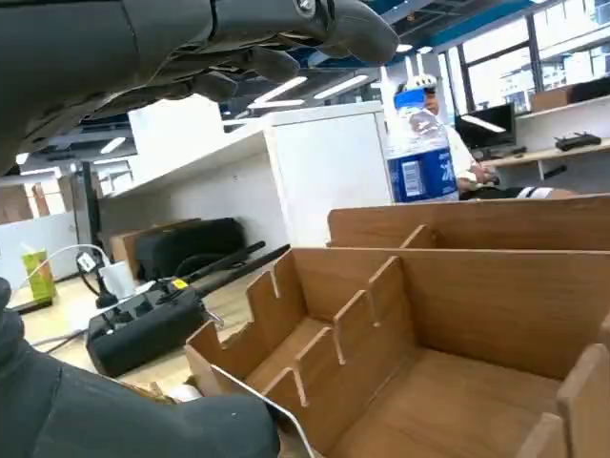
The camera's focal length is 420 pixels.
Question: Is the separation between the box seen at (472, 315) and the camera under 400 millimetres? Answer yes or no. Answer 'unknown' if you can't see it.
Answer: yes

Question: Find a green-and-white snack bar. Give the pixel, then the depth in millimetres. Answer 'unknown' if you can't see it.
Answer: unknown

